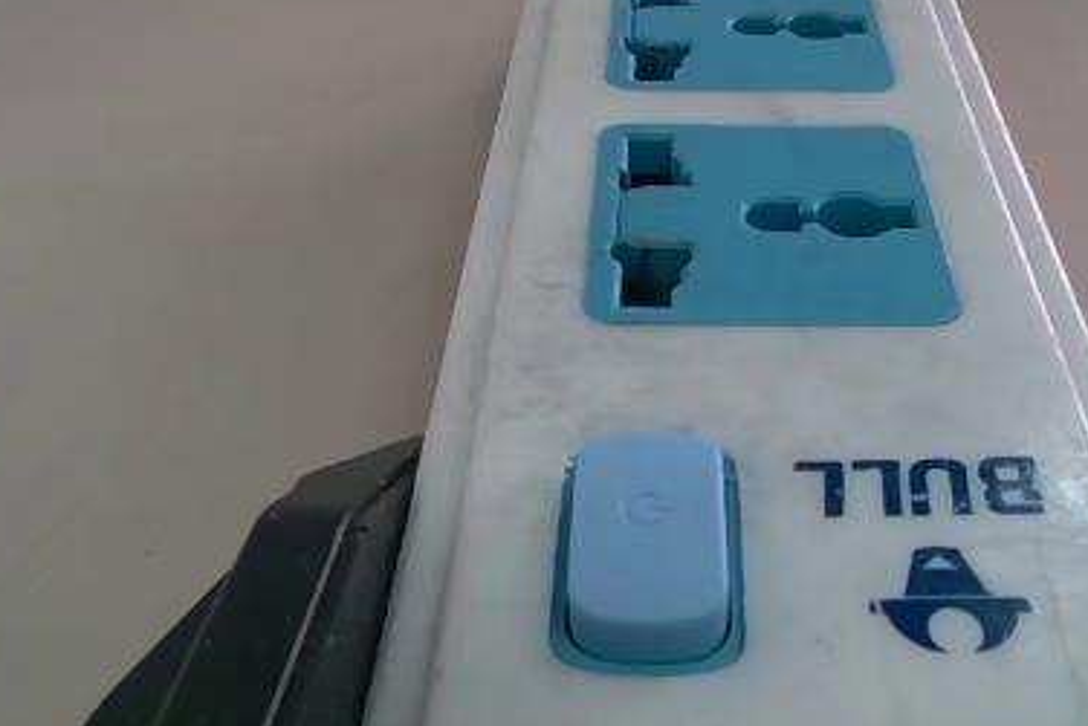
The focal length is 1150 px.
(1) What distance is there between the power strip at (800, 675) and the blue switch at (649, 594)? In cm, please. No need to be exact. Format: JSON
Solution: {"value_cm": 1}
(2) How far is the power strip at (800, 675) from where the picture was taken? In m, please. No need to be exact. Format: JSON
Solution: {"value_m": 0.07}
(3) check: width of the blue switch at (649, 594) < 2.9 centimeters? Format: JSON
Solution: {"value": true}
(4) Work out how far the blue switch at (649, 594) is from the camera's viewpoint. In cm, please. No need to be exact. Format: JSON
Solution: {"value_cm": 7}
